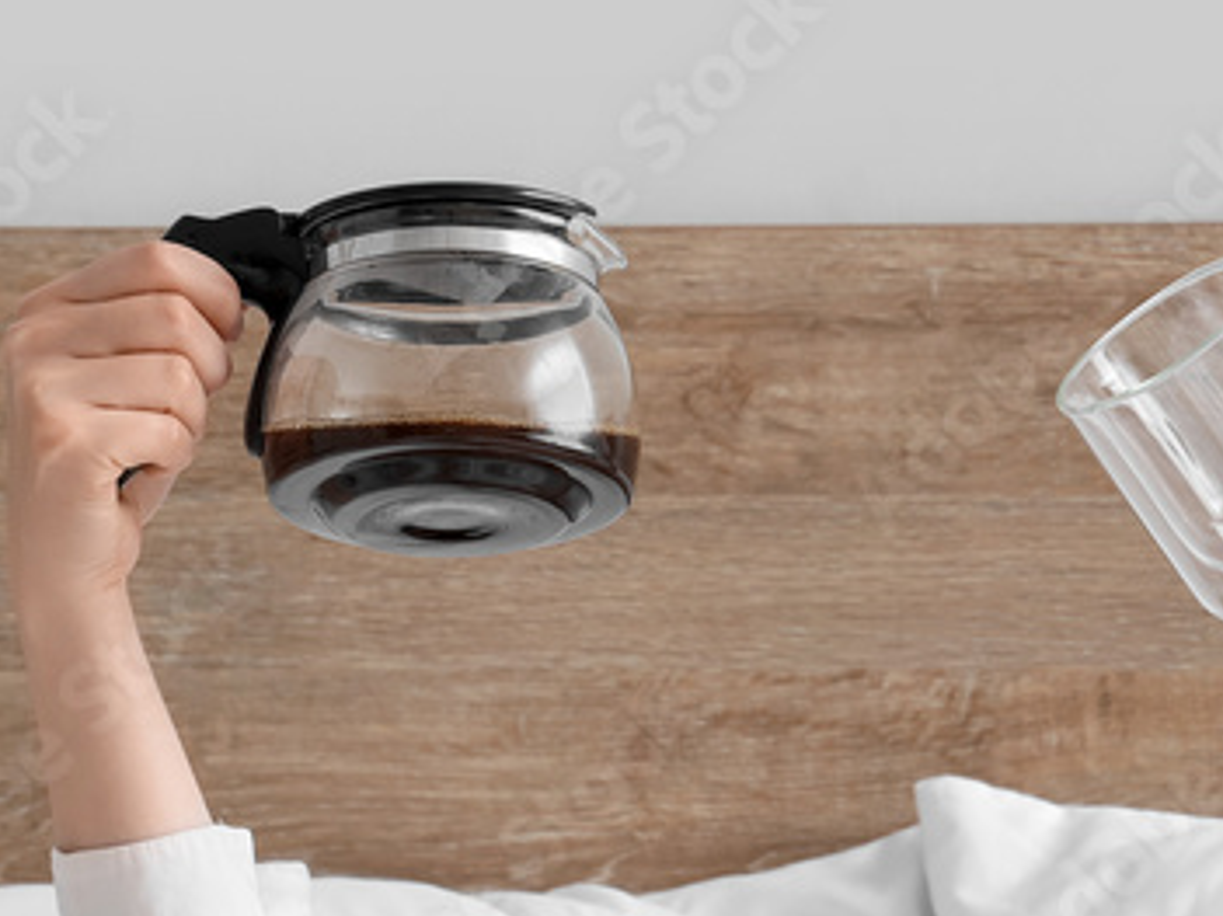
| the shirt cuff at x=158, y=900 z-depth | 1.6 m |
